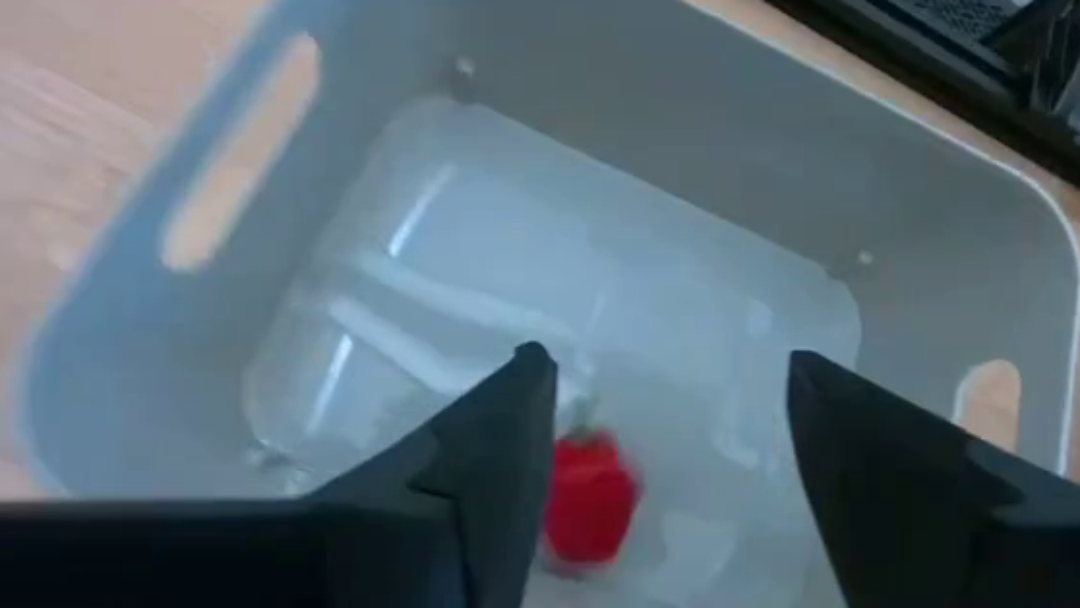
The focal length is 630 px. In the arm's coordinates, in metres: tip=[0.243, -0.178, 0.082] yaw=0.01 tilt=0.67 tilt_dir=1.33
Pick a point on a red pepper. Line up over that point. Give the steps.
Red pepper: at (593, 490)
Spot straight below the gripper: (595, 406)
Gap right in the image ≈ -0.002 m
Gap up in the image ≈ -0.024 m
Image right, in the arm's axes = (cos(yaw), sin(yaw)) = (cos(0.01), sin(0.01)) = (1.000, 0.010)
Image up, in the arm's axes = (-sin(yaw), cos(yaw)) = (-0.010, 1.000)
Move = gap right × image right + gap up × image up = -0.002 × (1.000, 0.010) + (-0.024) × (-0.010, 1.000) = (-0.002, -0.024) m
New position = tip + move = (0.243, -0.178) + (-0.002, -0.024) = (0.241, -0.202) m
Distance to move = √((-0.002)² + (-0.024)²) = 0.024 m
Lined up before the move (within 0.02 m)? 0.024 ≥ 0.02, so no
